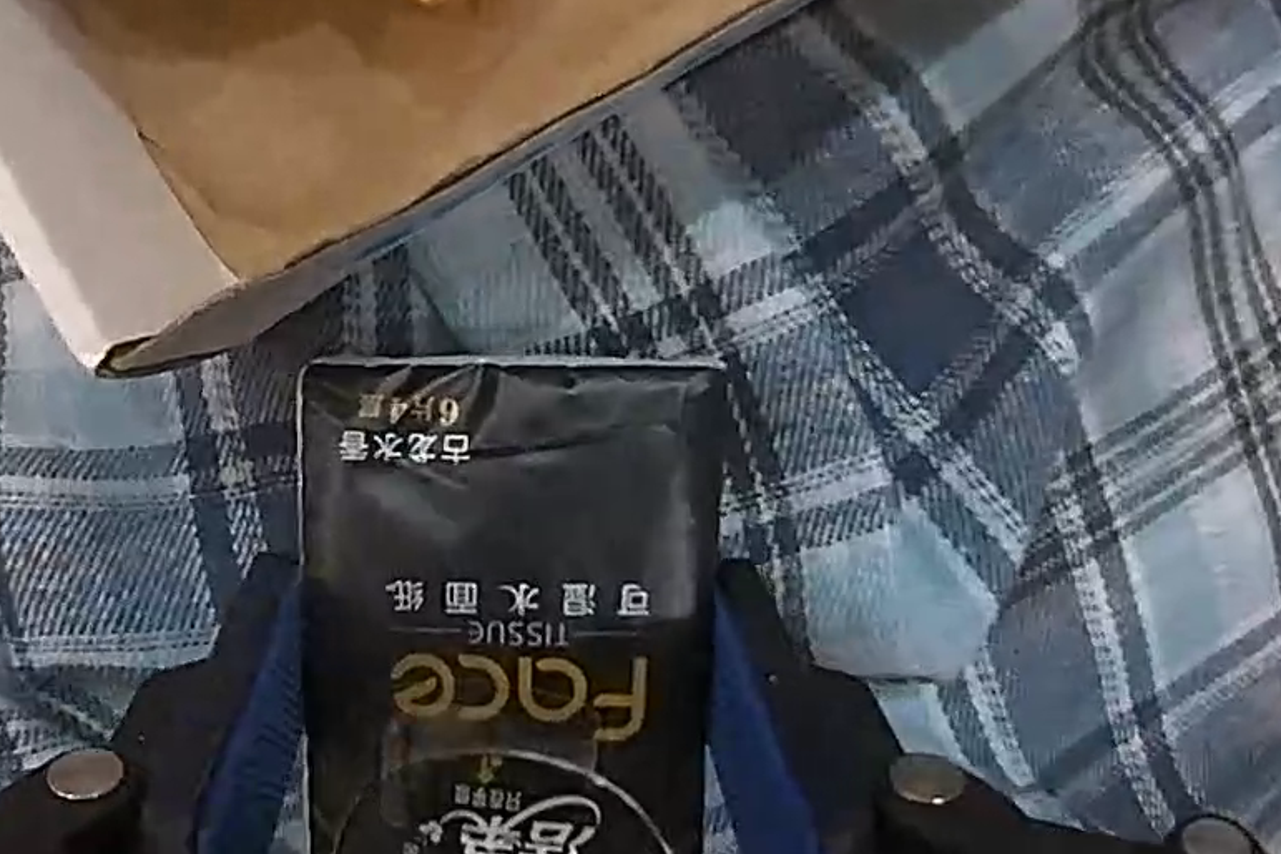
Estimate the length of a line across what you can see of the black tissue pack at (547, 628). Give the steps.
Physical size: about 4.1 cm
Edges: (306, 628), (710, 628)
Size in the image = 710 - 306 = 404 px
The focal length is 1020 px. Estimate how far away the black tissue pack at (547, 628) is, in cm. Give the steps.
Depth = focal length * physical size / size in the image = 1020 * 4.1 / 404 = 10.4 cm
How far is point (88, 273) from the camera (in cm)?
9.4
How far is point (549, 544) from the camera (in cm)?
10.0
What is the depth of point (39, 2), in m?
0.119
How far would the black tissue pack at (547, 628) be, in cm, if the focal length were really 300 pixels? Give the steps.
Depth = focal length * physical size / size in the image = 300 * 4.1 / 404 = 3.0 cm
